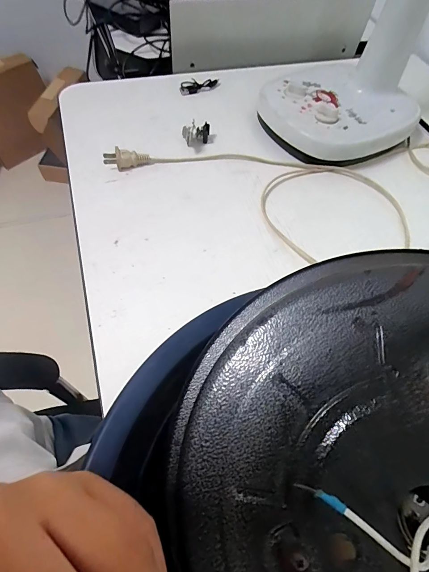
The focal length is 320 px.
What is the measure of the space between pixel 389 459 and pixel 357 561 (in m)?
0.045

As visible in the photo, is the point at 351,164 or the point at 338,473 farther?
the point at 351,164

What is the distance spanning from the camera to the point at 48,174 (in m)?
1.302

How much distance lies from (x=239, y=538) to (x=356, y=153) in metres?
0.435

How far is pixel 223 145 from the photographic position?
0.462 meters

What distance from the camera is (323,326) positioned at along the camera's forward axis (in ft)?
0.554

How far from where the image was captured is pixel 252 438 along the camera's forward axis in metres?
0.162

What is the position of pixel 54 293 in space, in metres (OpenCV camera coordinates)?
(-0.737, 0.034, 1.466)

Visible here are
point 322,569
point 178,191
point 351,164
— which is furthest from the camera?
point 351,164

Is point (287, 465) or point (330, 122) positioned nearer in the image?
point (287, 465)

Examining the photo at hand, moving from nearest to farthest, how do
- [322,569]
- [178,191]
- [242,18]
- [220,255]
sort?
[322,569], [220,255], [178,191], [242,18]

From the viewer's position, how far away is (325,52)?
0.649 m

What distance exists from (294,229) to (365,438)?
264 mm

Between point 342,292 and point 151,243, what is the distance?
0.231 metres

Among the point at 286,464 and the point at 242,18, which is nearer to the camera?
the point at 286,464

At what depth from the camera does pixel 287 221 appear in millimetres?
376

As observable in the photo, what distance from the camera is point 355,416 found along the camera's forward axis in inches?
6.03

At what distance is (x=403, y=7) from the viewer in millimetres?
381

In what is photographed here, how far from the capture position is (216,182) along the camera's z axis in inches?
15.82

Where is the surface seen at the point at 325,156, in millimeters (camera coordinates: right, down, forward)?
(147, -171, 420)

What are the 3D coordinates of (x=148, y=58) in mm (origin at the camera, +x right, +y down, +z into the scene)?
(-117, -401, 561)

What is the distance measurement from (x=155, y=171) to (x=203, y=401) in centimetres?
32.3

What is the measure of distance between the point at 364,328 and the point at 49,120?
4.327 feet
